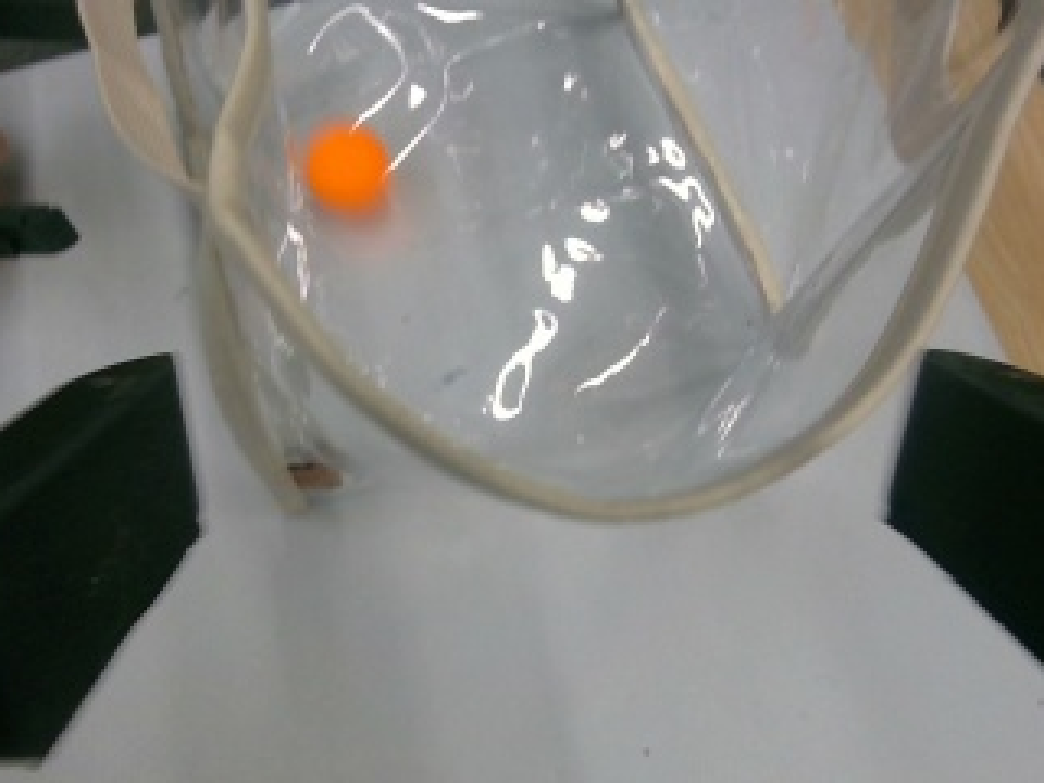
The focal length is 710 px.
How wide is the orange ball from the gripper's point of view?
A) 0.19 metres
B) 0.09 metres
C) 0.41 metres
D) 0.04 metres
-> D) 0.04 metres
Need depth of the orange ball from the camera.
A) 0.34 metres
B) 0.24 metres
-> A) 0.34 metres
